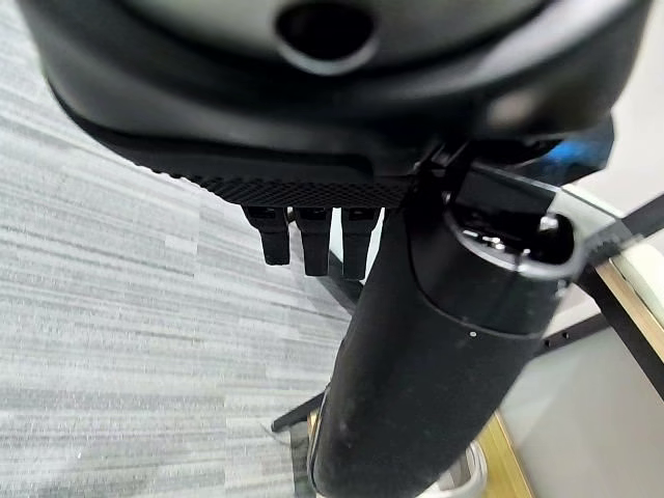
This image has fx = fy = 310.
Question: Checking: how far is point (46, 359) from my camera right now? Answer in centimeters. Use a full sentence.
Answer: Looking through the camera, point (46, 359) is about 50.0 centimeters away.

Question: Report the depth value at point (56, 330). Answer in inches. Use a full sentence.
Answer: Point (56, 330) lies at roughly 20.8 inches from the camera.

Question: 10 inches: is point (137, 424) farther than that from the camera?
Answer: Yes

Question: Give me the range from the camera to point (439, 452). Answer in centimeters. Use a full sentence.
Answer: The range from the camera to point (439, 452) is 8.4 centimeters.

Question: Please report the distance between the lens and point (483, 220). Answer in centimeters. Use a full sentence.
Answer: Point (483, 220) has a depth from the camera of 6.2 centimeters.

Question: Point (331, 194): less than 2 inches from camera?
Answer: No

